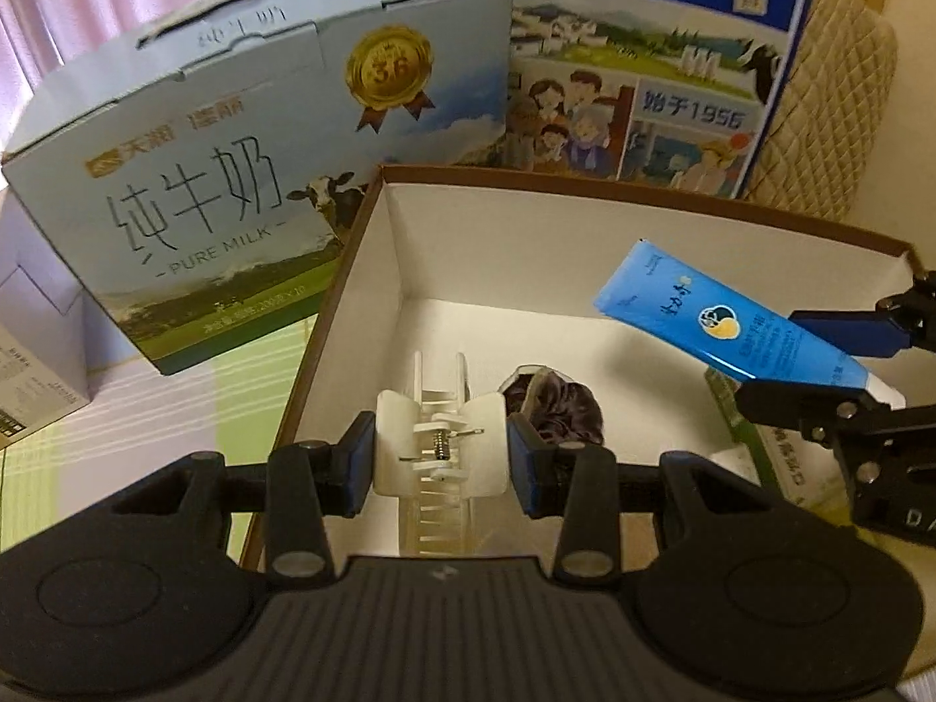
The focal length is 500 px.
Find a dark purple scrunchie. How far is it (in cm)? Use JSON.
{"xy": [558, 406], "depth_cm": 25.1}
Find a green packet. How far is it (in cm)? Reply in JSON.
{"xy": [776, 445], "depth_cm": 23.1}
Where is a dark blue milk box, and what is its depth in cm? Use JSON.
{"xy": [644, 36], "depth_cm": 26.4}
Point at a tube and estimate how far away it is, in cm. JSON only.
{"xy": [690, 313], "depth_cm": 18.2}
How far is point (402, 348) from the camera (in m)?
0.321
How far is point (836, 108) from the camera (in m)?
0.444
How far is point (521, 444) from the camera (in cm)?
12.0
